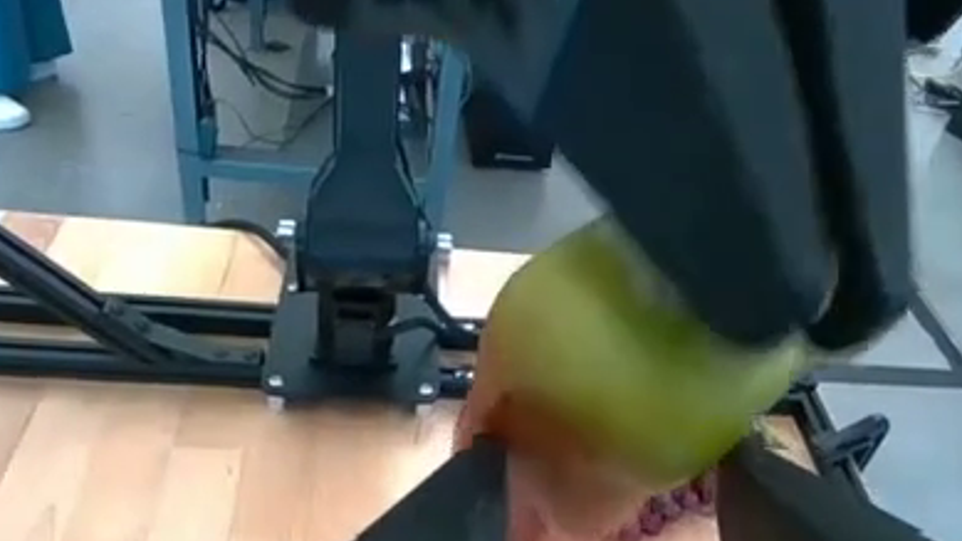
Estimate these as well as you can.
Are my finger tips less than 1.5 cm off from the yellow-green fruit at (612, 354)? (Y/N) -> N
